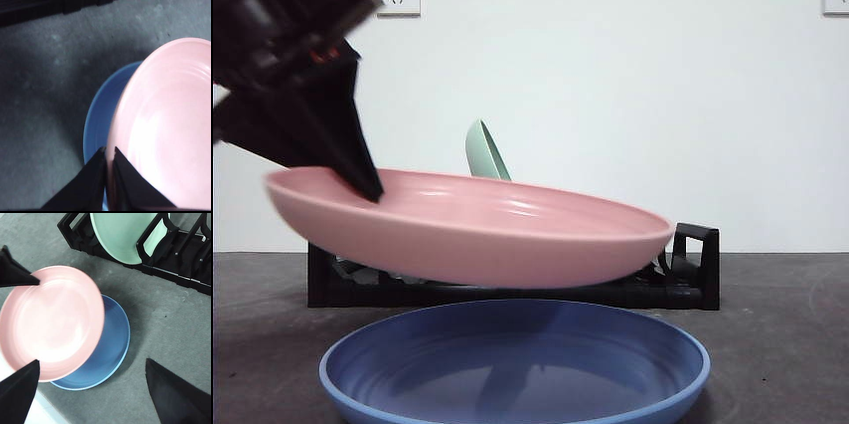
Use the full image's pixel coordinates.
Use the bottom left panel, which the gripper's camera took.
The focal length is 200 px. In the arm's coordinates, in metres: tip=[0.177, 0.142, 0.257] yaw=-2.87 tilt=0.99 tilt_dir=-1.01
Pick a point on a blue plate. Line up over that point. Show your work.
Blue plate: pixel (112, 345)
Where the gripper would land: (152, 412)
Error right in the picture ≈ -0.052 m
Error up in the picture ≈ 0.112 m
Picture right, in the arm's axes = (cos(yaw), sin(yaw)) = (cos(-2.87), sin(-2.87)) = (-0.963, -0.268)
Picture up, in the arm's axes = (-sin(yaw), cos(yaw)) = (0.268, -0.963)
Move = error right · picture right + error up · picture up = -0.052 · (-0.963, -0.268) + 0.112 · (0.268, -0.963) = (0.080, -0.094) m
Goal = tip + move = (0.177, 0.142) + (0.080, -0.094) = (0.257, 0.048) m
Length of the move = √(0.080² + (-0.094)²) = 0.123 m
Lined up before the move (within 0.02 m)? 0.123 ≥ 0.02, so no
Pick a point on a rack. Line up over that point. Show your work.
Rack: pixel (194, 270)
Where the gripper would land: (152, 412)
Error right in the picture ≈ 0.114 m
Error up in the picture ≈ 0.224 m
Picture right, in the arm's axes = (cos(yaw), sin(yaw)) = (cos(-2.87), sin(-2.87)) = (-0.963, -0.268)
Picture up, in the arm's axes = (-sin(yaw), cos(yaw)) = (0.268, -0.963)
Move = error right · picture right + error up · picture up = 0.114 · (-0.963, -0.268) + 0.224 · (0.268, -0.963) = (-0.050, -0.246) m
Goal = tip + move = (0.177, 0.142) + (-0.050, -0.246) = (0.127, -0.104) m
Length of the move = √((-0.050)² + (-0.246)²) = 0.251 m
Lined up before the move (within 0.02 m)? 0.251 ≥ 0.02, so no
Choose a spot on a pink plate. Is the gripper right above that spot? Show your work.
Pink plate: pixel (53, 320)
Where the gripper would land: (152, 412)
Error right in the picture ≈ -0.139 m
Error up in the picture ≈ 0.146 m
Picture right, in the arm's axes = (cos(yaw), sin(yaw)) = (cos(-2.87), sin(-2.87)) = (-0.963, -0.268)
Picture up, in the arm's axes = (-sin(yaw), cos(yaw)) = (0.268, -0.963)
Move = error right · picture right + error up · picture up = -0.139 · (-0.963, -0.268) + 0.146 · (0.268, -0.963) = (0.173, -0.103) m
Goal = tip + move = (0.177, 0.142) + (0.173, -0.103) = (0.350, 0.039) m
Length of the move = √(0.173² + (-0.103)²) = 0.201 m
Lined up (within 0.02 m)? 0.201 ≥ 0.02, so no
